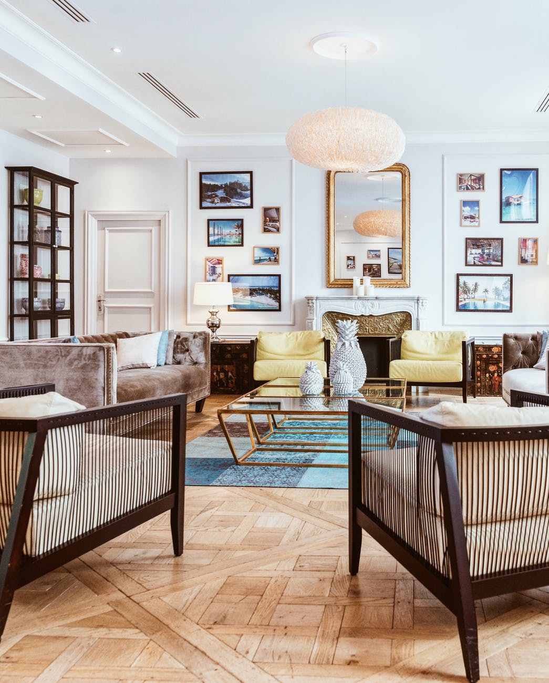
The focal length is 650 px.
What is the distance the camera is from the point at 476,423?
175 cm

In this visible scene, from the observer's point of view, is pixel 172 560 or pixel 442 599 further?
pixel 172 560

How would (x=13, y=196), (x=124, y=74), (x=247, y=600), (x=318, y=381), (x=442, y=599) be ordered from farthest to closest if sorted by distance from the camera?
(x=13, y=196), (x=124, y=74), (x=318, y=381), (x=247, y=600), (x=442, y=599)

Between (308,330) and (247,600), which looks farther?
(308,330)

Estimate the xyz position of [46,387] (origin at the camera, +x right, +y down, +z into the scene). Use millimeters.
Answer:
(-1056, 215, 3000)

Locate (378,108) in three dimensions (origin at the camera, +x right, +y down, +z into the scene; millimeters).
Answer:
(1080, -2419, 6723)

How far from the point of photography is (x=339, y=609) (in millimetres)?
2025

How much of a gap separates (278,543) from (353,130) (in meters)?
3.35

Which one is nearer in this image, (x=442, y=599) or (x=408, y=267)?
(x=442, y=599)

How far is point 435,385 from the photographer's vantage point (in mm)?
6484

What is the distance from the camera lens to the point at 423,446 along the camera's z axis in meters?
1.79

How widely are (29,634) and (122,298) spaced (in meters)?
6.52

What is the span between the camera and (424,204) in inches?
300

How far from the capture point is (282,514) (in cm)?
304

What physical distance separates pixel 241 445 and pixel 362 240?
380 centimetres

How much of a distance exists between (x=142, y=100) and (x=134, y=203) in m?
1.79

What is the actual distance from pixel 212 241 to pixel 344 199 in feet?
5.48

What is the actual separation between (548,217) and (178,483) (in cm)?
643

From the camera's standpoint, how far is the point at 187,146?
7879 mm

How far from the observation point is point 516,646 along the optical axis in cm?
178

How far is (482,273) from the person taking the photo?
24.8 feet

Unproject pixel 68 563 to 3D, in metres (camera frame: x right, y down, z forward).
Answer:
(-0.76, 0.82, 2.39)

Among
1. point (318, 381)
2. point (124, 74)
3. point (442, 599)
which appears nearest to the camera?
point (442, 599)
